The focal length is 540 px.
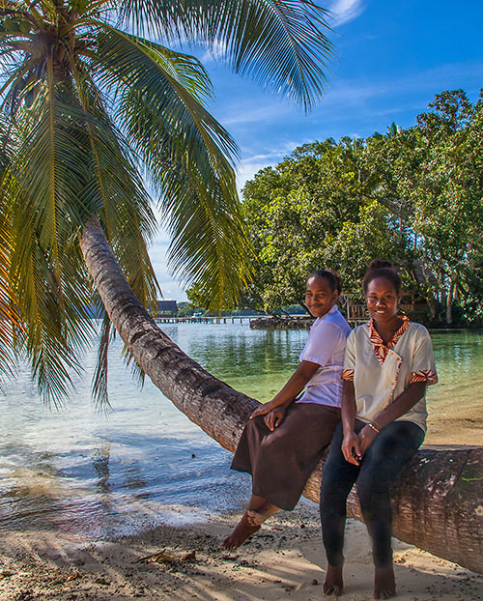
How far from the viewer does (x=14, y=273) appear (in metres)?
5.56

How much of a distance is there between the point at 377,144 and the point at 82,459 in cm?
2974

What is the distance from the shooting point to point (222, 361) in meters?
23.3

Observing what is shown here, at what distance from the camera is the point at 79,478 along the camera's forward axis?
7434 millimetres

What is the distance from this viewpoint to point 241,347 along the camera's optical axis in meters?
31.8

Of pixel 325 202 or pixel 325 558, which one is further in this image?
pixel 325 202

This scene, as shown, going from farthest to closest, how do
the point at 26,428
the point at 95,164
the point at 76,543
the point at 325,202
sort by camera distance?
the point at 325,202, the point at 26,428, the point at 95,164, the point at 76,543

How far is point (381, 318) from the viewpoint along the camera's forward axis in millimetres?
3000

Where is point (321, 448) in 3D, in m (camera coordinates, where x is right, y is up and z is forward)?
(0.44, -0.81, 2.94)

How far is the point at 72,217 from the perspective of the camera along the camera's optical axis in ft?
17.2

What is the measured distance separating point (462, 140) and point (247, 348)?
1687 cm

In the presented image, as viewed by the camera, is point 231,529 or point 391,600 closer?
point 391,600

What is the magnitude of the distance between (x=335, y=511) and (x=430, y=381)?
2.71 feet

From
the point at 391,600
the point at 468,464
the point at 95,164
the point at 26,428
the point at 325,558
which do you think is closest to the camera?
the point at 468,464

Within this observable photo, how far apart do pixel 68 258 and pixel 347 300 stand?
2653 centimetres

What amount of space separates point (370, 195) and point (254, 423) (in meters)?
32.8

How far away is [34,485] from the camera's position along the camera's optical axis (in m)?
7.17

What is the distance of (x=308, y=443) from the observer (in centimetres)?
290

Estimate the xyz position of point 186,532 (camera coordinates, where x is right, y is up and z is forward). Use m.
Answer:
(-0.52, -2.20, 5.07)

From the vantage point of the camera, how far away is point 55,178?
17.0ft

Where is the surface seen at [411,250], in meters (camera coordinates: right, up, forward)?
(10.31, 3.03, 32.56)

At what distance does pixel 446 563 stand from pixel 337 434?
1.51m

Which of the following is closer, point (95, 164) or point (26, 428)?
point (95, 164)
